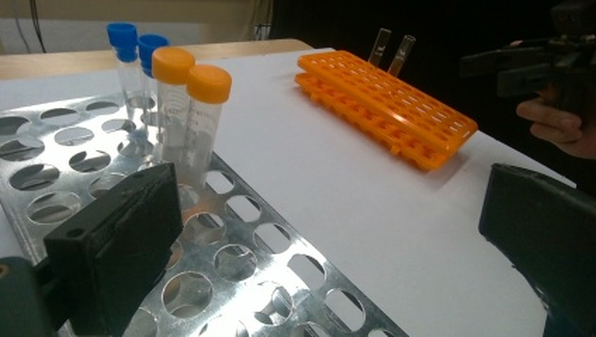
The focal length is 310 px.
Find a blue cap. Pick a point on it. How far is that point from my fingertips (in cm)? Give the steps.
Where the fingertips would meet: pixel (324, 173), depth: about 11.2 cm
Blue cap: pixel (121, 30), depth: about 17.5 cm
Forward = object depth - fingertip depth = 17.5 - 11.2 = 6.3 cm
Right of the fingertips: about -11.1 cm
Down from the fingertips: about -8.2 cm
Distance = sqrt(forward^2 + right^2 + down^2) = sqrt(6.3^2 + (-11.1)^2 + (-8.2)^2) = 15.2 cm
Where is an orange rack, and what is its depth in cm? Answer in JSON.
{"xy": [420, 129], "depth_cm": 35.2}
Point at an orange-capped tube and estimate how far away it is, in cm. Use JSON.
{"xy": [210, 79], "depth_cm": 14.3}
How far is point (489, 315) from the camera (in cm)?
24.1
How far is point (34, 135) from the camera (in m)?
0.163
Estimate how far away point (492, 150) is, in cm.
46.9
